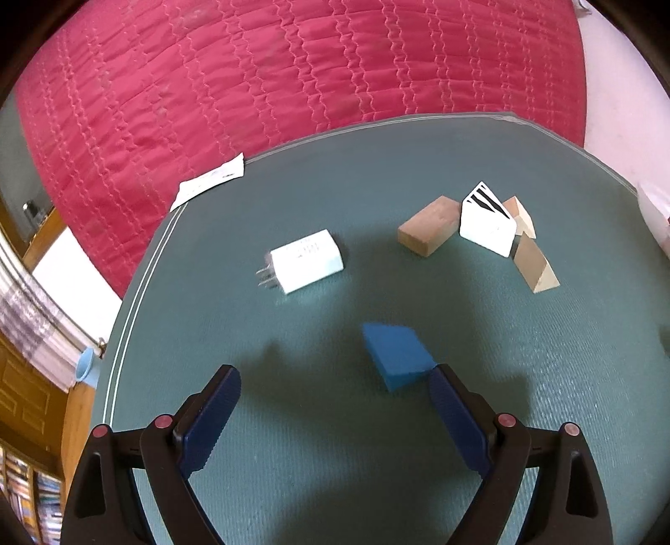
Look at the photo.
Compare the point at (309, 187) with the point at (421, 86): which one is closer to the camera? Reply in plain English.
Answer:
Between the point at (309, 187) and the point at (421, 86), the one more in the foreground is the point at (309, 187).
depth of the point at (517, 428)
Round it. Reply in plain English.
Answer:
The distance between the camera and the point at (517, 428) comes out to 6 cm.
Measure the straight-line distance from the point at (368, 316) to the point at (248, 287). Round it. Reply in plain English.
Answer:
The 3D distance between the point at (368, 316) and the point at (248, 287) comes to 10 cm.
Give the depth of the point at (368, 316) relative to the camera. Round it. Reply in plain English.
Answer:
The z-distance from the camera to the point at (368, 316) is 15 cm.
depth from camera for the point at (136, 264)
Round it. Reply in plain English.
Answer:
From the viewpoint of this photo, the point at (136, 264) is 55 cm away.
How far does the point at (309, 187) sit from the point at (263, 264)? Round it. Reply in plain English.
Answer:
Straight-line distance, the point at (263, 264) to the point at (309, 187): 12 cm.
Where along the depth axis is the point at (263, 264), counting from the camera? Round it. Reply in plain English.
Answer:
The point at (263, 264) sits 21 cm from the camera.
